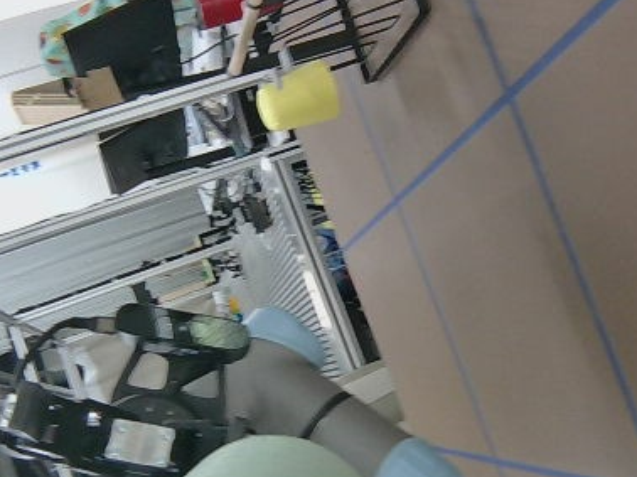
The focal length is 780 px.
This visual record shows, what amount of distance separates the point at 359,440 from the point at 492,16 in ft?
1.306

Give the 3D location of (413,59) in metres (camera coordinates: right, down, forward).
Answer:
(0.110, -0.205, 0.908)

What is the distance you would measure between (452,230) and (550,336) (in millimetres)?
208

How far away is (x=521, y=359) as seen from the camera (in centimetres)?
90.2

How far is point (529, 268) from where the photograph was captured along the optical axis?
31.89 inches

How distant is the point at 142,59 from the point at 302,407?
1.890m

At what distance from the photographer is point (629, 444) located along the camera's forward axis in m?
0.734

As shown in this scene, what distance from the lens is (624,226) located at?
631 mm

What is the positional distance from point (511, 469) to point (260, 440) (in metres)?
0.942

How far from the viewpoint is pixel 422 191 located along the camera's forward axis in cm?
102.4

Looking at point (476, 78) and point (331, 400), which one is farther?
point (476, 78)

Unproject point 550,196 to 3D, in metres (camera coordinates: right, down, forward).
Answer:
(0.216, -0.039, 0.723)

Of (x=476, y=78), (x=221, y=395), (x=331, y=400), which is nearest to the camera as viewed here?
(x=221, y=395)

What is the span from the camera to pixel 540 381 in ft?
2.874

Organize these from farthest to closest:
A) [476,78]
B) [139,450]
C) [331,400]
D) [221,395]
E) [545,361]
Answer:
[545,361], [476,78], [331,400], [221,395], [139,450]

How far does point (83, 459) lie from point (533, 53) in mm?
484

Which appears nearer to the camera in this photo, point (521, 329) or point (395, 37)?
point (521, 329)

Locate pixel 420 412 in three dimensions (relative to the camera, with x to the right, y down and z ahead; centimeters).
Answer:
(18.4, 31.4, 138.6)

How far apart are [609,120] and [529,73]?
0.347ft

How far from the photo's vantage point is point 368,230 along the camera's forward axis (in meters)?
1.316

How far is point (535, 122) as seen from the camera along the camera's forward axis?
0.706 m

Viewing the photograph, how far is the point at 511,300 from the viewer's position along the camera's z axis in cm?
87.8

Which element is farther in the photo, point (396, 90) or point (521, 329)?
point (396, 90)
